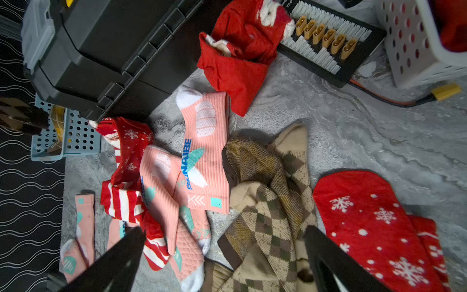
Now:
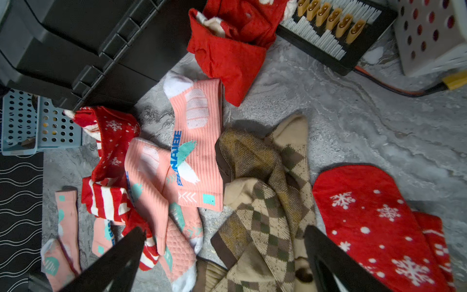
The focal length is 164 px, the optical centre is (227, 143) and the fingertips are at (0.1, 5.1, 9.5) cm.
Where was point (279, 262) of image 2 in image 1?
[281, 262]
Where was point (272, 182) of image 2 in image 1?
[273, 186]
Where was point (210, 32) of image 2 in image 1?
[217, 52]
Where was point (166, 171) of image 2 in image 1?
[177, 176]
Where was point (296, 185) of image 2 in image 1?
[297, 189]
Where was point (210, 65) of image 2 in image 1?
[217, 80]
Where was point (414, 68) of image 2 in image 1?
[403, 81]
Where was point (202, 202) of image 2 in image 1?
[210, 205]
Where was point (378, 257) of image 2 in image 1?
[376, 258]
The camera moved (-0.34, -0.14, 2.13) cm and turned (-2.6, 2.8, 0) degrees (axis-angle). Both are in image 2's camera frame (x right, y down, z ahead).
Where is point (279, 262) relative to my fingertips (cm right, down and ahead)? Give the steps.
Same point in image 1: (281, 262)
Lens distortion: small
Corrected for the turn = (281, 262) rotated by (2.6, -2.8, 0) degrees = (271, 249)
Shift in y = 249 - 262 = -13 px
Pixels from centre = 249 - 143 = 106 px
Depth = (focal length × move down - pixels from centre × move ahead) / shift = (164 × (-0.14) - 106 × 2.13) / (-13) = (-22.96 - 225.78) / (-13) = -248.74 / (-13) = 19.1 cm
Right of the camera ≈ 6.1 cm
Down from the camera ≈ 12.9 cm
From the fingertips = (right, down, depth) - fingertips = (6.1, 12.9, 19.1) - (0.1, 5.1, 9.5) = (6.0, 7.8, 9.6) cm
Between the fingers? no
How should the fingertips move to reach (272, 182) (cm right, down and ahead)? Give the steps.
Same point in image 1: (273, 186)
Lens distortion: small
Corrected for the turn = (273, 186) rotated by (2.6, -2.8, 0) degrees = (264, 178)
Shift in x = 264 - 272 = -8 px, too small to triangulate
Estimated depth ≈ 19.4 cm
Right of the camera ≈ 5.3 cm
Down from the camera ≈ 4.3 cm
From the fingertips = (right, down, depth) - fingertips = (5.3, 4.3, 19.4) - (0.1, 5.1, 9.5) = (5.2, -0.8, 9.9) cm
Between the fingers? no
